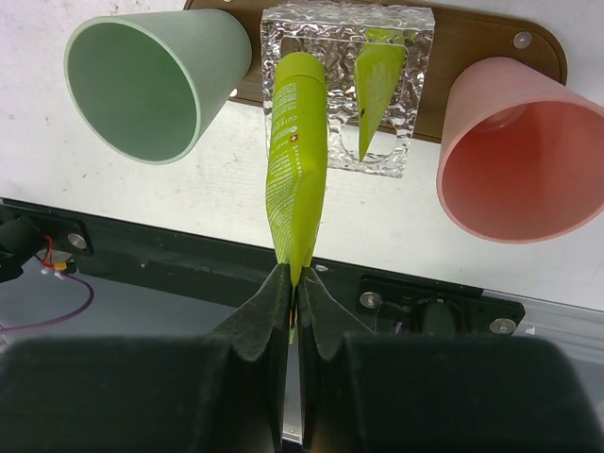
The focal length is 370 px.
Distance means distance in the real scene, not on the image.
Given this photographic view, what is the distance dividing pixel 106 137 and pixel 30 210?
1.389 ft

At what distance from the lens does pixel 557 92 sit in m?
0.169

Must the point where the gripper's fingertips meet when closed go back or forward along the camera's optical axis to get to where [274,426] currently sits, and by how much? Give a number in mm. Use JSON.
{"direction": "back", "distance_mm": 69}

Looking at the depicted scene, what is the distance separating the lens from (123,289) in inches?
24.89

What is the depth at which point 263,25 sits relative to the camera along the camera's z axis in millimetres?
220

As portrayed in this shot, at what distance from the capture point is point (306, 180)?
0.512 feet

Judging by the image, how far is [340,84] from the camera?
0.234 m

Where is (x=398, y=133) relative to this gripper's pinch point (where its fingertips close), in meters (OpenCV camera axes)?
(0.068, -0.079, 0.095)

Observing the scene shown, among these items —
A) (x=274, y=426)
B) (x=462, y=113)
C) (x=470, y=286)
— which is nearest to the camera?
(x=274, y=426)

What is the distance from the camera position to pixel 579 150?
20.7 centimetres

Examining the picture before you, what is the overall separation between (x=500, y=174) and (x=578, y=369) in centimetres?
39.2

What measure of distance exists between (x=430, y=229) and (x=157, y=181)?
33.4 cm

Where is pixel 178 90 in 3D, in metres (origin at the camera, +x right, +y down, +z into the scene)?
(-0.099, -0.110, 0.300)

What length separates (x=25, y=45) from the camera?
390mm

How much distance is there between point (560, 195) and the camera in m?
0.216

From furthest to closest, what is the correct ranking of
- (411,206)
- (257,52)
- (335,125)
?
(411,206), (257,52), (335,125)

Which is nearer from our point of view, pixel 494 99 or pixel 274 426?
pixel 274 426

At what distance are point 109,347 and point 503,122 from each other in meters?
0.336

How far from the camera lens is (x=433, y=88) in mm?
296

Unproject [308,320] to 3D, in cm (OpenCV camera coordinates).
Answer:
(0.2, 2.2, 8.7)

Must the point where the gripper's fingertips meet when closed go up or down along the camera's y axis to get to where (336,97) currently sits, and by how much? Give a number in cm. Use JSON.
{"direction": "up", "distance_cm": 10.1}

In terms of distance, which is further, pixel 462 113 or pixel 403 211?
pixel 403 211

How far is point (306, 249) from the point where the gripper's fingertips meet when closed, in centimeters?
1.1

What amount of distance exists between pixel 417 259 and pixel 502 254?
0.298 feet

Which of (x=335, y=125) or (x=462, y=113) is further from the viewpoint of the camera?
(x=335, y=125)

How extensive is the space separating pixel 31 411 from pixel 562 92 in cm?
21.5

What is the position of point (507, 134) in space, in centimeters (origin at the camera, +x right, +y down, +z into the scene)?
(16.4, -7.2, 29.1)
